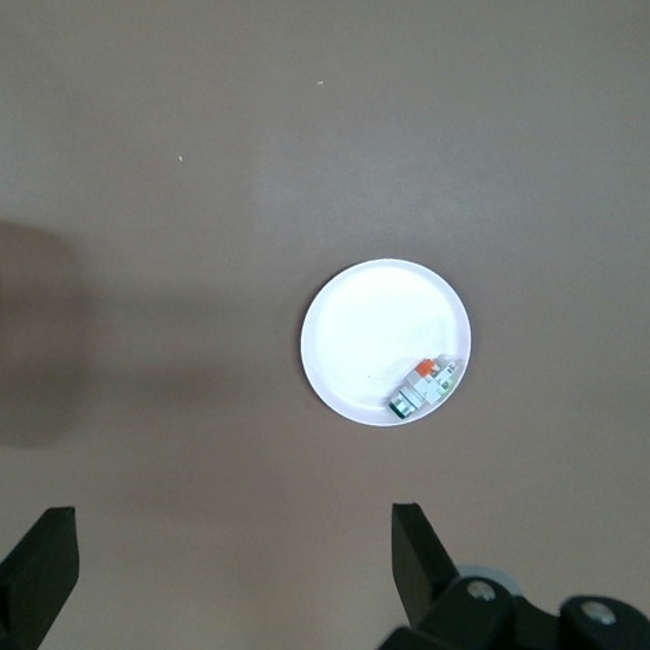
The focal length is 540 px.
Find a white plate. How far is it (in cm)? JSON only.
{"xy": [387, 315], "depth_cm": 59.0}
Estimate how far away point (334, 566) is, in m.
0.636
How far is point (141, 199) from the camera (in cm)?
58.2
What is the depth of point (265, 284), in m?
0.592
